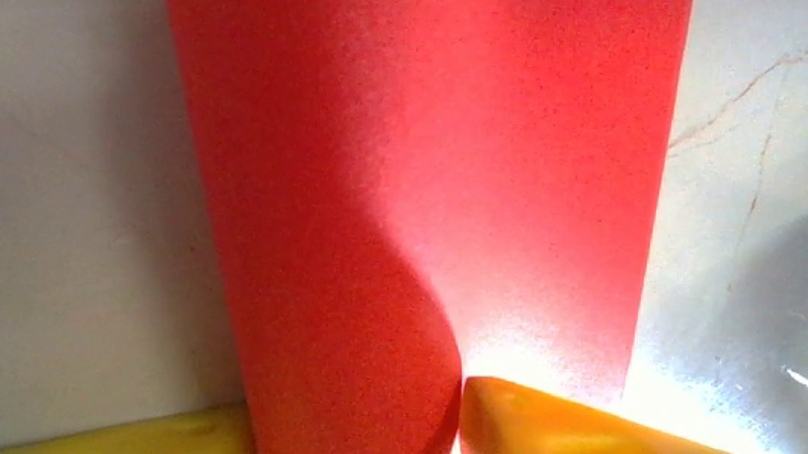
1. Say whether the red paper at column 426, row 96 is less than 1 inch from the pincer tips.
nope
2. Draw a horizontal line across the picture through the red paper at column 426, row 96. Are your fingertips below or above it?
below
